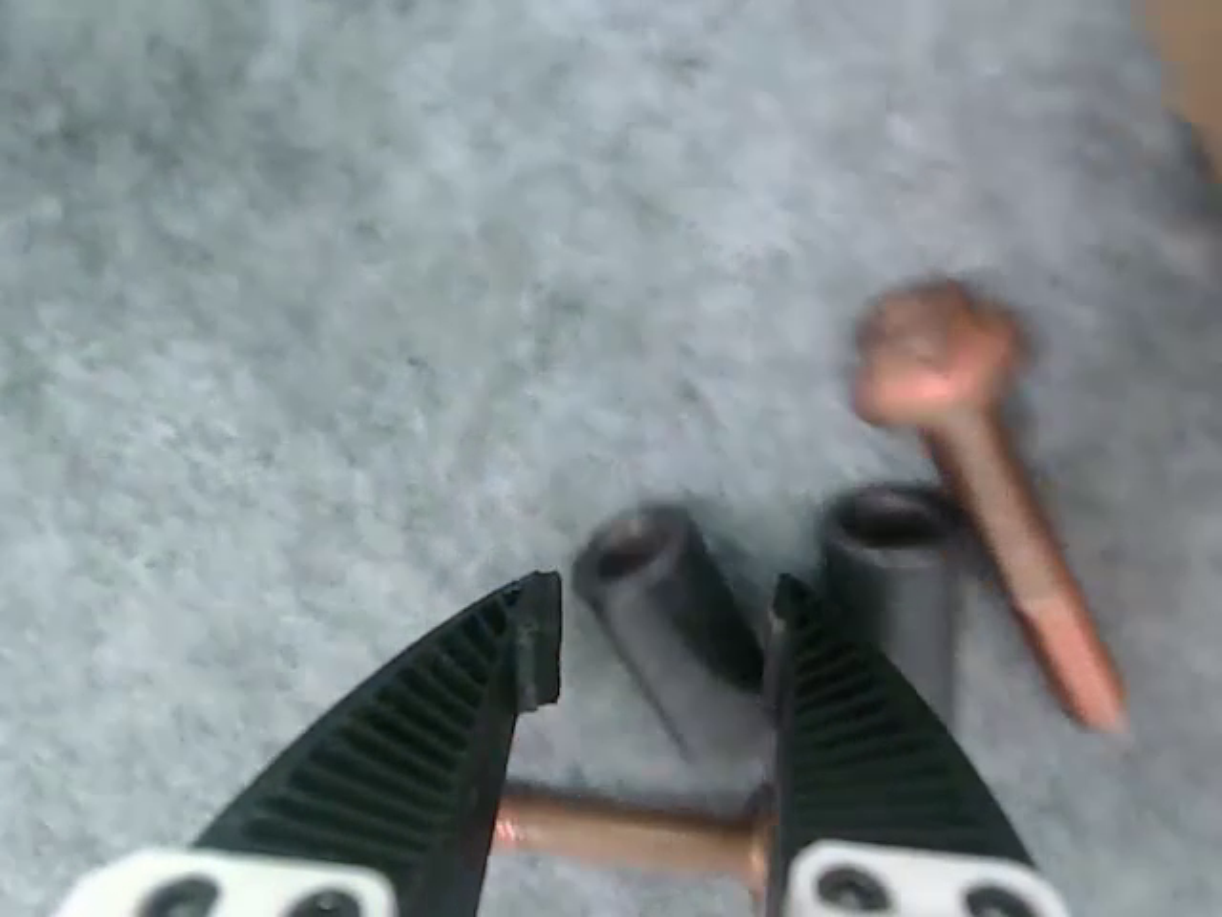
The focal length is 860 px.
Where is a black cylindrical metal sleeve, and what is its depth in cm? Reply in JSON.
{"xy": [892, 535], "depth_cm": 11.3}
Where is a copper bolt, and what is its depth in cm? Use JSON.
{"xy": [940, 352], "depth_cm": 9.9}
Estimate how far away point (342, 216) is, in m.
0.107
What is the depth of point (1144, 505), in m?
0.125
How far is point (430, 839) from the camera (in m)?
0.080
